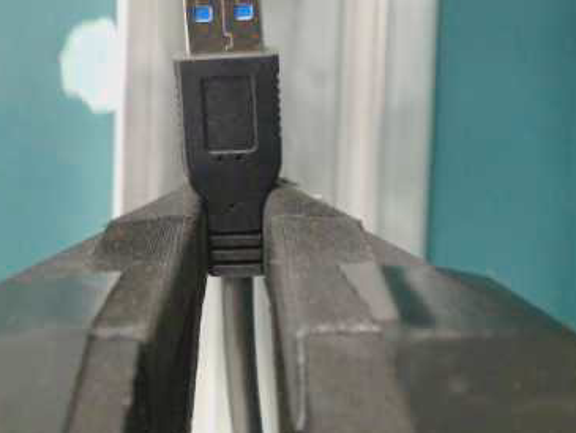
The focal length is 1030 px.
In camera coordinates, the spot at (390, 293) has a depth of 9.3 centimetres.
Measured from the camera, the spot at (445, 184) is 22.3 centimetres away.
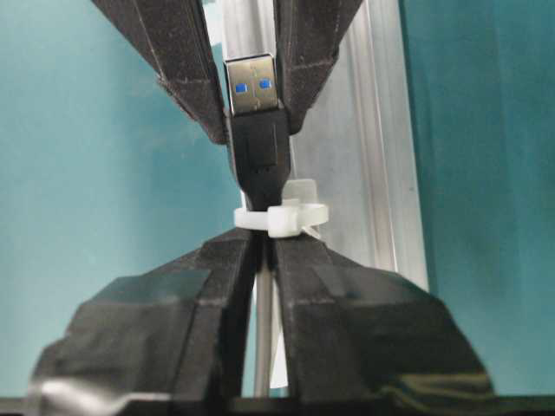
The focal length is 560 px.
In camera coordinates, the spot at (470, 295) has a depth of 22.0 centimetres.
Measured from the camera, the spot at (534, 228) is 22.0 centimetres away.
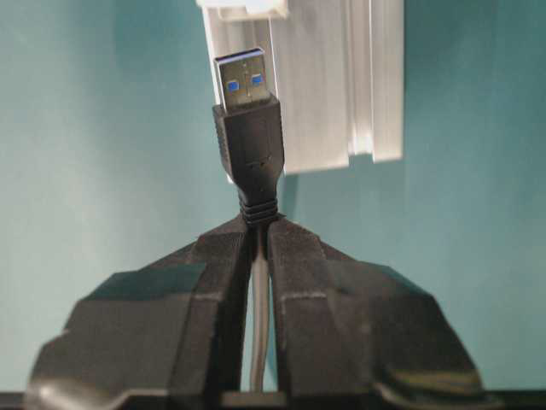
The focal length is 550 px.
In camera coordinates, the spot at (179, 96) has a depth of 19.4 centimetres.
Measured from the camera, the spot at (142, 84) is 19.1 centimetres away.
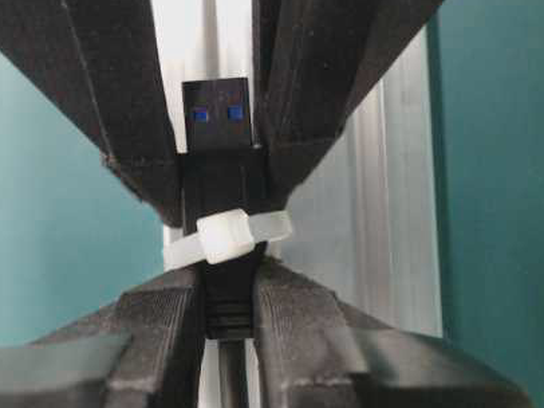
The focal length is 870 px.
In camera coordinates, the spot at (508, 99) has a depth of 22.0 centimetres.
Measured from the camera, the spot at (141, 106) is 10.7 centimetres away.
